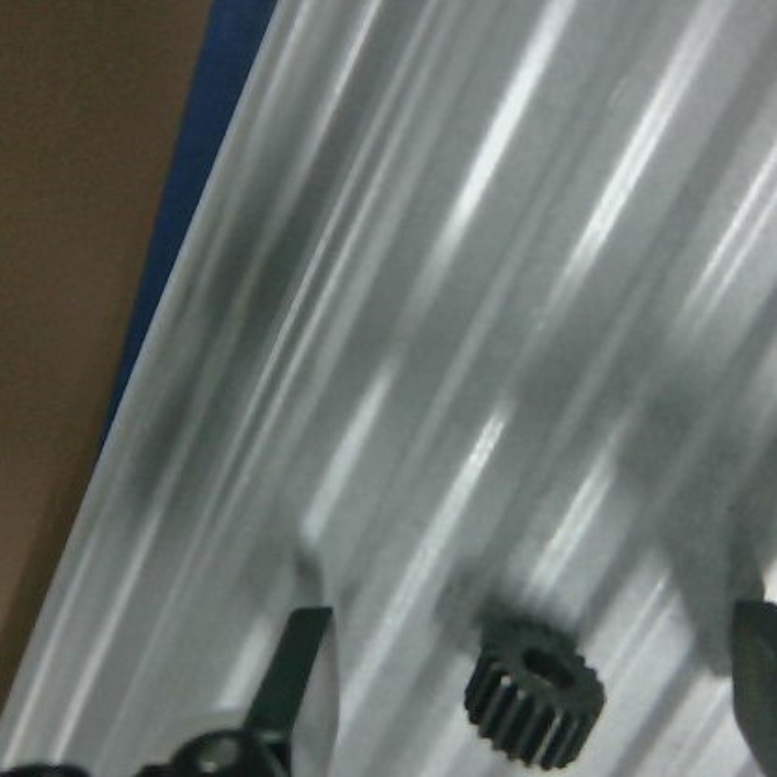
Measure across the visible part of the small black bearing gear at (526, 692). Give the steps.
Actual span ≈ 2.1 cm
Edge pixels: (472, 675), (596, 716)
Span in pixels = √((596 − 472)² + (716 − 675)²) = 131 px
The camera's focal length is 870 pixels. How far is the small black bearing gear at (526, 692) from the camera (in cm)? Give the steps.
Depth = focal length × actual span ÷ span in pixels = 870 × 2.1 ÷ 131 = 13.9 cm
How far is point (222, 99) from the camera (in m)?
0.133
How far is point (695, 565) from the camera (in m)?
0.146
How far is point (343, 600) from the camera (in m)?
0.152
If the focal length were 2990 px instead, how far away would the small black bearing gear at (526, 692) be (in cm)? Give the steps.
Depth = focal length × actual span ÷ span in pixels = 2990 × 2.1 ÷ 131 = 47.9 cm
